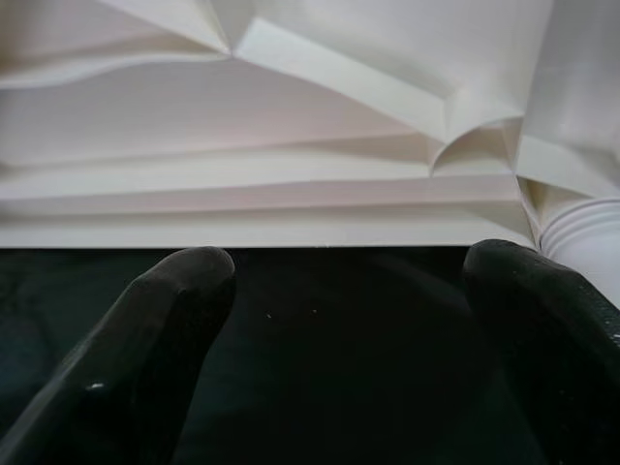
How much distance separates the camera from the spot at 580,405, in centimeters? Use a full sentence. The camera sees the spot at 580,405 at a depth of 6.1 centimeters.
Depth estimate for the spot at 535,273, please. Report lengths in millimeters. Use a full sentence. The distance from the camera to the spot at 535,273 is 74 millimeters.
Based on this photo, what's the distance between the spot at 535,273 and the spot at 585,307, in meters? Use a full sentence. A straight line from the spot at 535,273 to the spot at 585,307 would be 0.012 meters long.
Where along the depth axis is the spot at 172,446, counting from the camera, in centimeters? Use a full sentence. Along the camera's viewing axis, the spot at 172,446 is 6.9 centimeters out.
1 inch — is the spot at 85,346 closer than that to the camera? no
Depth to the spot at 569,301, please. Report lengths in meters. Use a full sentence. In camera coordinates, the spot at 569,301 has a depth of 0.065 meters.
